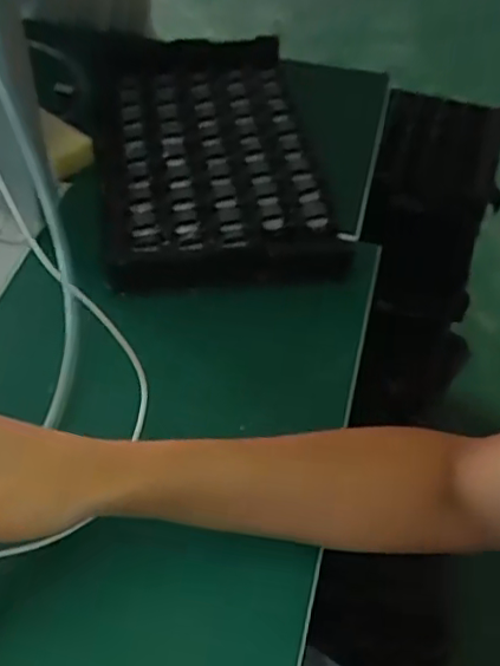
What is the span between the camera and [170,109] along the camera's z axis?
2.435 feet

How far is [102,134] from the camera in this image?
69.8 cm

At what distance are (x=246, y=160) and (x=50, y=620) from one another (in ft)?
1.498

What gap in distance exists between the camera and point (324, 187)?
0.656 m

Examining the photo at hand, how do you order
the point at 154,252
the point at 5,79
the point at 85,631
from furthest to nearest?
1. the point at 154,252
2. the point at 5,79
3. the point at 85,631

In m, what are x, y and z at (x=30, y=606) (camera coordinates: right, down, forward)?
(-0.130, 0.161, 0.394)

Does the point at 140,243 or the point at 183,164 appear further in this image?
the point at 183,164

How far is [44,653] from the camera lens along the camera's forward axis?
0.388m

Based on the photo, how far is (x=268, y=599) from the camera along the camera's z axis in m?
0.416

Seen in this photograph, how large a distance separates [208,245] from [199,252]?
11mm

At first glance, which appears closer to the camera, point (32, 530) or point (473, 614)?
point (32, 530)

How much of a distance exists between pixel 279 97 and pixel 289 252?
24.3 cm

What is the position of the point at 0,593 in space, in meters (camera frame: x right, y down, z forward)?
(-0.146, 0.152, 0.392)

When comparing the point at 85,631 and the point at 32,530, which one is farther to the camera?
the point at 85,631

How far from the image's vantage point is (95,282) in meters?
0.567

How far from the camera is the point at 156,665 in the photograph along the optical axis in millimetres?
396

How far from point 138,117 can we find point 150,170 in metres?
0.095

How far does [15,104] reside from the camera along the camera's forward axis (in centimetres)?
49.8

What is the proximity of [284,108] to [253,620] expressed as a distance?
1.721 ft

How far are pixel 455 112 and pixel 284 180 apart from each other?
44.5 cm

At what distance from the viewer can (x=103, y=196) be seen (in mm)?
629

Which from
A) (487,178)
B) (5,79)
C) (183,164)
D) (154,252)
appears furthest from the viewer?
(487,178)

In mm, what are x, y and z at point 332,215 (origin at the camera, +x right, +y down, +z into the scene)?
(73, -104, 637)
